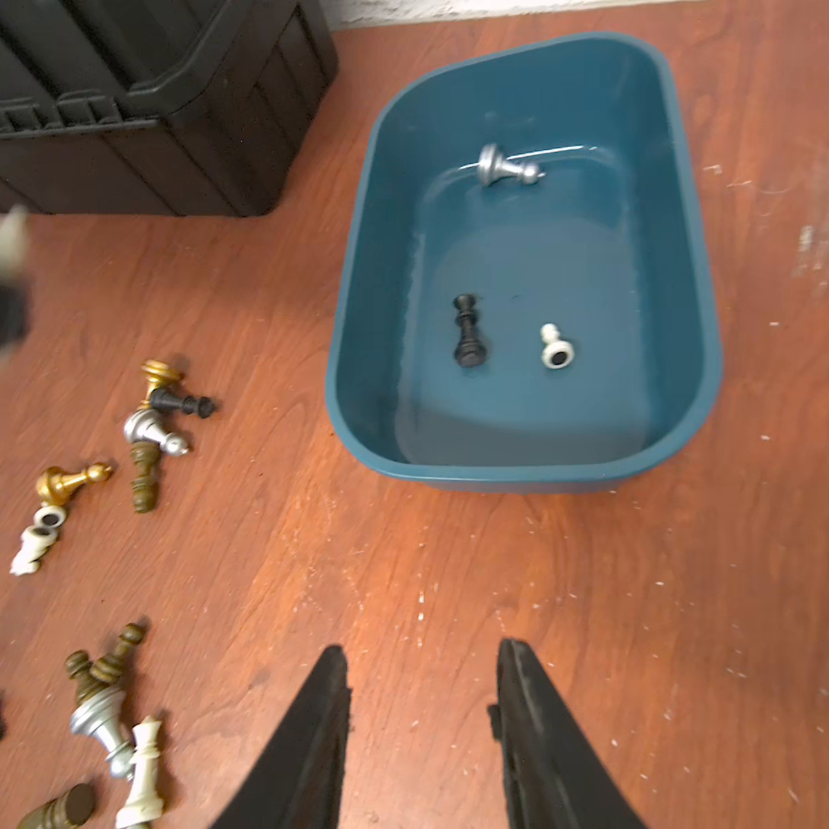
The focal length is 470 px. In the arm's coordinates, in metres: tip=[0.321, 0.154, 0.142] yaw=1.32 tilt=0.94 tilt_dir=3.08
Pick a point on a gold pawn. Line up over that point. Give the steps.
Gold pawn: pixel (57, 485)
Where the gripper would land: (507, 663)
Error right in the image: about -0.290 m
Error up in the image: about 0.094 m
Image right, in the arm's axes = (cos(yaw), sin(yaw)) = (cos(1.32), sin(1.32)) = (0.248, 0.969)
Image up, in the arm's axes = (-sin(yaw), cos(yaw)) = (-0.969, 0.248)
Move = error right * image right + error up * image up = -0.290 * (0.248, 0.969) + 0.094 * (-0.969, 0.248) = (-0.163, -0.258) m
New position = tip + move = (0.321, 0.154) + (-0.163, -0.258) = (0.158, -0.104) m
Distance to move = sqrt((-0.163)^2 + (-0.258)^2) = 0.305 m
Lined up already (within 0.02 m)? 0.305 >= 0.02, so no
